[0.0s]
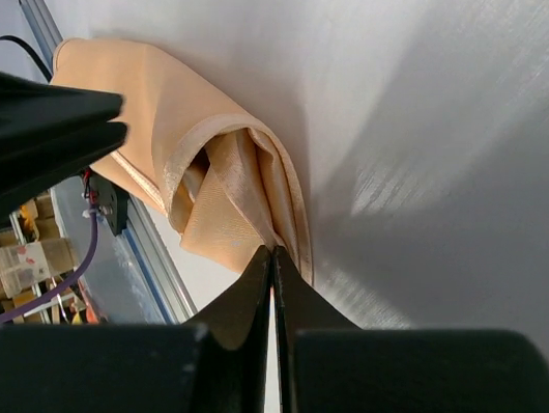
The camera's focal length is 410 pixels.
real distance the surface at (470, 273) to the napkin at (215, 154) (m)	0.086
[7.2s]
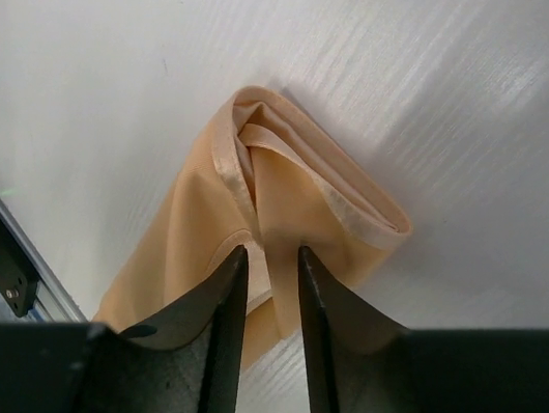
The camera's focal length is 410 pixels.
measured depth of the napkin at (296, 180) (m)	0.142
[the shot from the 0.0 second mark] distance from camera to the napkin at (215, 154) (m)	0.137
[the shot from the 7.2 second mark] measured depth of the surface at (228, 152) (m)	0.140
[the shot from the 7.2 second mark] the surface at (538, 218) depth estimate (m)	0.116
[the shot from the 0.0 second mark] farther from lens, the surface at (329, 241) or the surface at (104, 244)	surface at (104, 244)
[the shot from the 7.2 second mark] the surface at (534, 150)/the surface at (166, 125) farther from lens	surface at (166, 125)
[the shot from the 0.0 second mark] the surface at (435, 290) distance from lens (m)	0.106
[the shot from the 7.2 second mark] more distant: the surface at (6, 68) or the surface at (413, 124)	surface at (6, 68)
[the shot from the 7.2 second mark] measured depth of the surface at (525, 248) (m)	0.120
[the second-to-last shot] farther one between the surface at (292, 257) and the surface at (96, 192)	surface at (96, 192)
